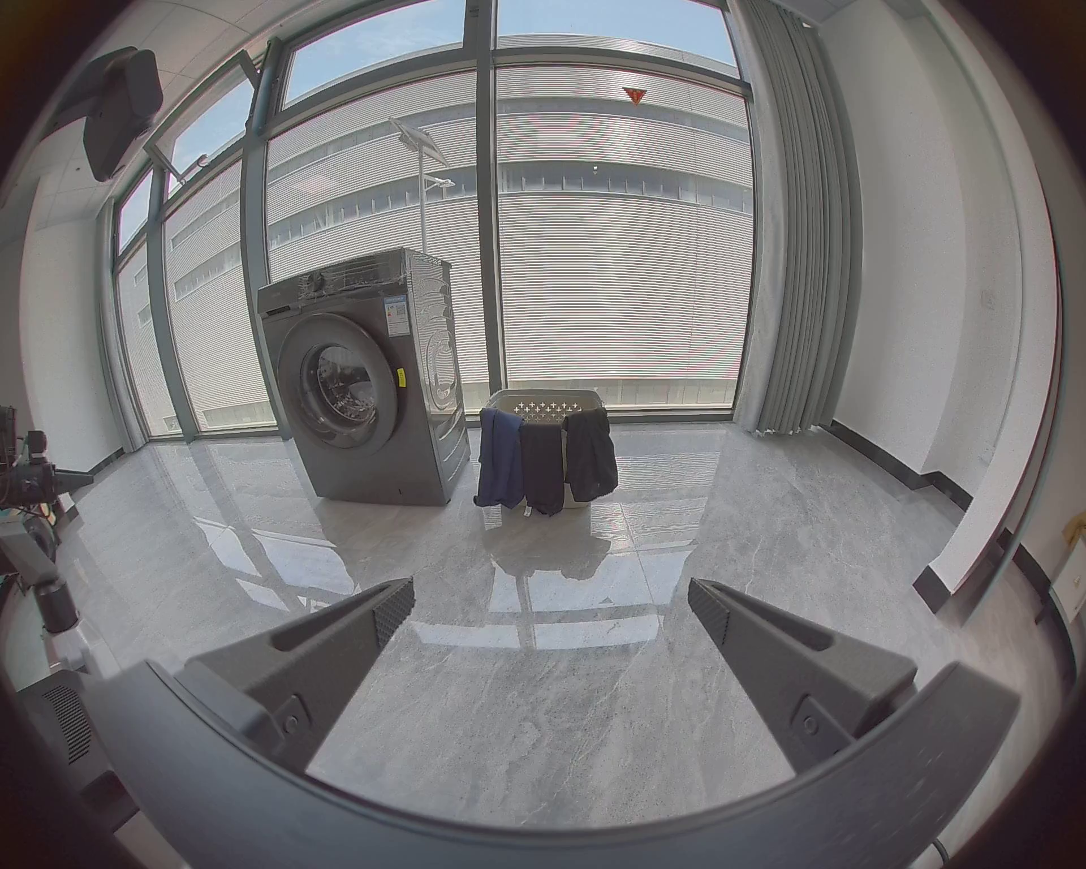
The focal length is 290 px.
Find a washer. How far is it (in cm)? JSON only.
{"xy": [360, 336], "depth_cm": 70.0}
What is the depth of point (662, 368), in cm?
159.1
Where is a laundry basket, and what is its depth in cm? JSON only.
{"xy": [541, 405], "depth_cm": 107.9}
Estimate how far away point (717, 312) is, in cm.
144.8
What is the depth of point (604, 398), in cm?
166.8
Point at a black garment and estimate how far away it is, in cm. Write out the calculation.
Pixel: (590, 451)
Opposite edges: (582, 411), (594, 497)
Span in the image = √((594 - 582)² + (497 - 411)²) = 87 px
True span ≈ 25.0 cm
Distance = focal length × true span / span in the image = 290 × 25.0 / 87 = 83.3 cm
